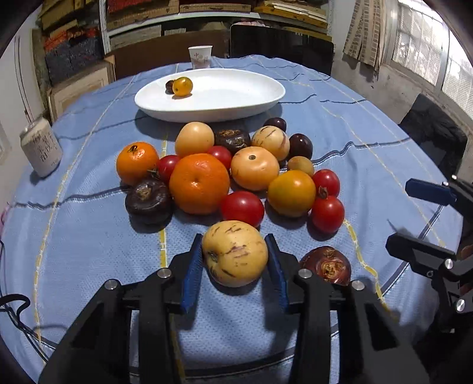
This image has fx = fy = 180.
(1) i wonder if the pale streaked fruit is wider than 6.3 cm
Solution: Nope
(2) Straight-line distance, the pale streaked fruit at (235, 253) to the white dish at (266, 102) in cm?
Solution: 19.3 cm
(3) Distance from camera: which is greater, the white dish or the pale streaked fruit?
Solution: The white dish
